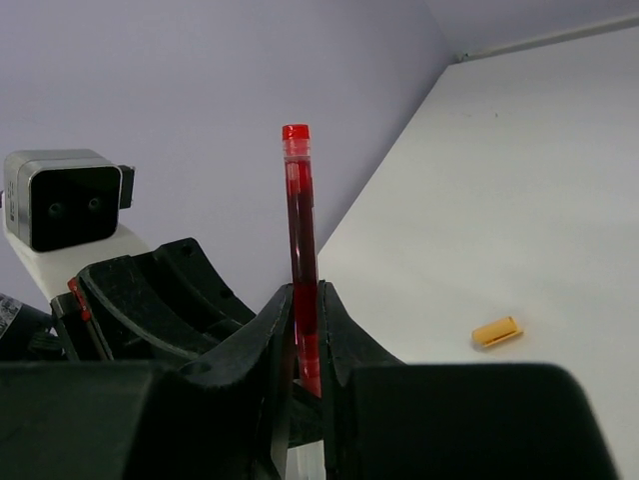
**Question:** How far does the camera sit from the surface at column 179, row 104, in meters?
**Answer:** 0.54 meters

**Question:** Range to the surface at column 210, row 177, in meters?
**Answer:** 0.59 meters

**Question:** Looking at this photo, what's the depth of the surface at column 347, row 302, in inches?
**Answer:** 22 inches

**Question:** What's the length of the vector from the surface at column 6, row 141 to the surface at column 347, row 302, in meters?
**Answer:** 0.47 meters

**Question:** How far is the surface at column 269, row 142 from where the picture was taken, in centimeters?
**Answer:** 62 centimeters

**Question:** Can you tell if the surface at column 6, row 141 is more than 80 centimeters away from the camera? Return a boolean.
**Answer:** False

